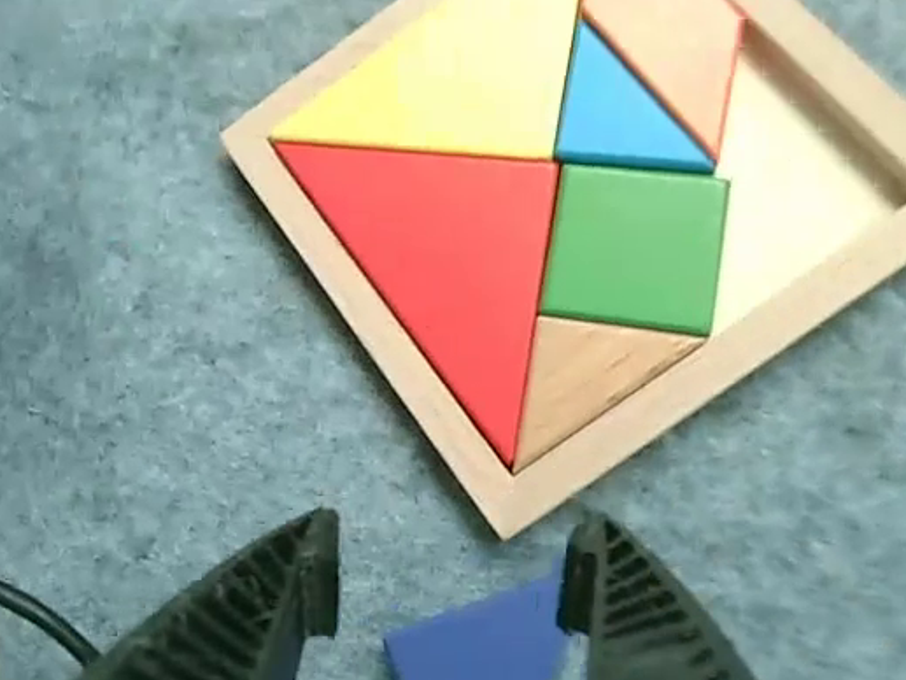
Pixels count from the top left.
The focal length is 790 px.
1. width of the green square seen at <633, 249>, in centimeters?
roughly 3.4 centimeters
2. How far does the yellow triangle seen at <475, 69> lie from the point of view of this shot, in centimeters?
roughly 18.0 centimeters
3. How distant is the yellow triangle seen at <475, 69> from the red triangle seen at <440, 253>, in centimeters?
roughly 4.4 centimeters
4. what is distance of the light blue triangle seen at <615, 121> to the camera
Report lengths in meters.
roughly 0.172 meters
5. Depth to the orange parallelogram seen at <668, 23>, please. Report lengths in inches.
roughly 6.9 inches
